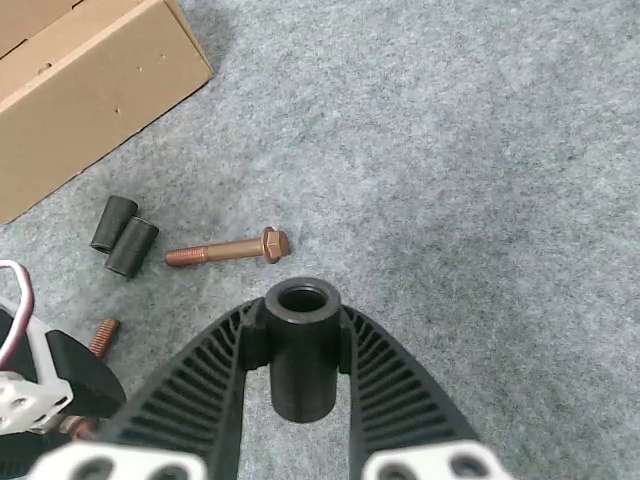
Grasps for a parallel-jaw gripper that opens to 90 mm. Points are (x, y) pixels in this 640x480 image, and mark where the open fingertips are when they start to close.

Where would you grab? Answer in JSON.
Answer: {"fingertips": [[225, 278], [228, 229]]}

